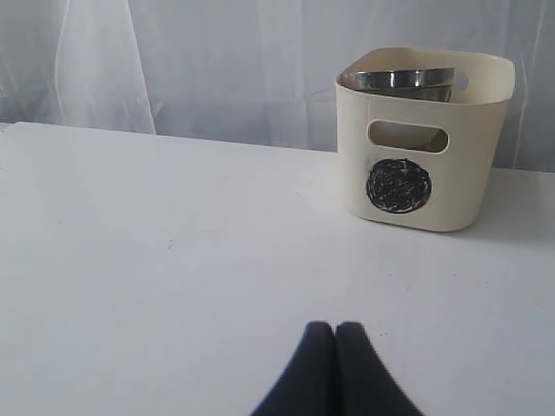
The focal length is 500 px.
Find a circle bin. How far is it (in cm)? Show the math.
Location: (422, 143)
Endpoints: (337, 133), (496, 145)
Size in the image = √((496 - 337)² + (145 - 133)²) = 159 px
True size ≈ 15.4 cm
Depth = focal length · true size / size in the image = 500 · 15.4 / 159 = 48.4 cm
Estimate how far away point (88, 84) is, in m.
0.842
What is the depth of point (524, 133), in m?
0.726
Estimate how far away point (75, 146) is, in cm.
74.5
